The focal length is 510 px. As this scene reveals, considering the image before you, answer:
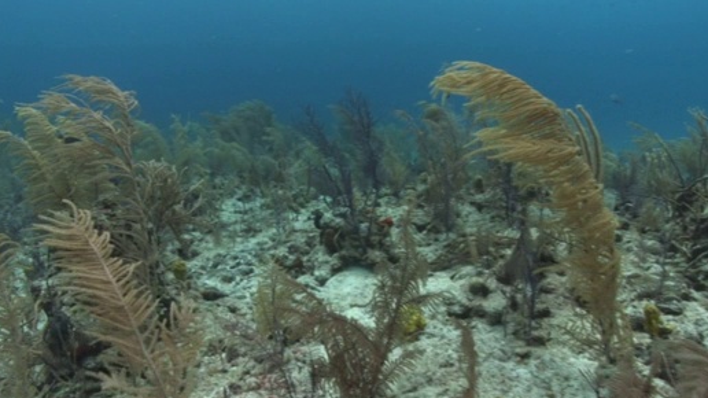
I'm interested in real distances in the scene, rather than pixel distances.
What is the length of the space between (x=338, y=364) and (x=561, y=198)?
6.69 ft

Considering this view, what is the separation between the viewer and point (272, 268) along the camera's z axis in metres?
4.07

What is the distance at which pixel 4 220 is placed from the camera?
8.41 meters

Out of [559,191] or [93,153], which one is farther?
[93,153]

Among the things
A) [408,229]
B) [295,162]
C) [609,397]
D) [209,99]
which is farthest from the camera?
[209,99]

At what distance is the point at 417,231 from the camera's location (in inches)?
270

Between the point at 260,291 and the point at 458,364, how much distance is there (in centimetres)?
175

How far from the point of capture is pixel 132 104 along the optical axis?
453 cm

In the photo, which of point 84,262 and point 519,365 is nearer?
point 84,262

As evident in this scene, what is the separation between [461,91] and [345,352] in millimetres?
2153

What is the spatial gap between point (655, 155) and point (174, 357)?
8.24 meters

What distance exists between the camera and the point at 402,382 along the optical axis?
3941 millimetres

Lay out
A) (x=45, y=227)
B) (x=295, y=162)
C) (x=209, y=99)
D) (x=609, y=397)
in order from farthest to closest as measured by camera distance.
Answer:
(x=209, y=99)
(x=295, y=162)
(x=609, y=397)
(x=45, y=227)

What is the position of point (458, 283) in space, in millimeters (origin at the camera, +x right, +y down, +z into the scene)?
(1124, 901, 5343)

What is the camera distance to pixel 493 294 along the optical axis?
500 centimetres

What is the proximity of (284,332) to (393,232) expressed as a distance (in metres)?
2.77

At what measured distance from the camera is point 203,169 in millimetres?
10976

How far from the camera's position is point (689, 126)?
27.4 ft

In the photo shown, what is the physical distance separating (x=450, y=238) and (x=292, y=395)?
11.0 ft

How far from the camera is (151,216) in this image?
5.22m

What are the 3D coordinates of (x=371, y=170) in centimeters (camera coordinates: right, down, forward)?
(27, -43, 780)

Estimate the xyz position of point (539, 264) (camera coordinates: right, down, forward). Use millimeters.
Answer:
(1914, 669, 5099)
